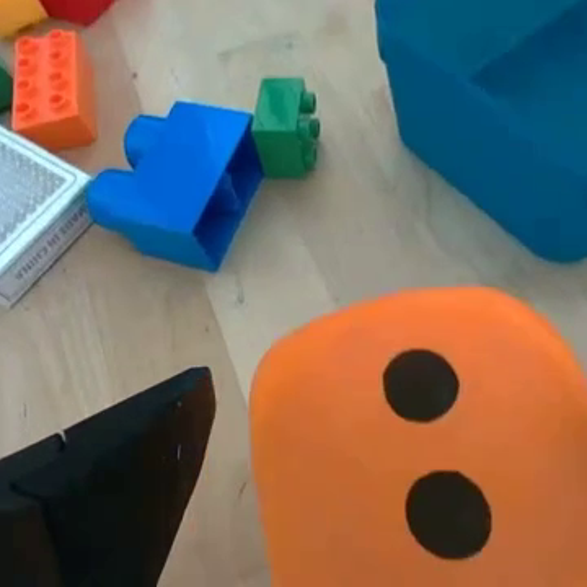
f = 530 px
### To get the orange dotted die at (x=441, y=481) straight ahead of the gripper, up or down in its camera view? Format: JSON
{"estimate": "down"}

### Forward distance along the tool axis, fingertips to the blue plastic box at (x=568, y=97), in cm? Format: JSON
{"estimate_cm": 18.3}

### How far sideways must you move the gripper to be aligned with the blue plastic box at (x=568, y=97), in cm? Format: JSON Count right as positive.
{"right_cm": 9.5}

### What's the horizontal offset of the orange dotted die at (x=441, y=481) from the tool tip in this view, in cm? Format: JSON Count right as positive.
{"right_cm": 0.7}

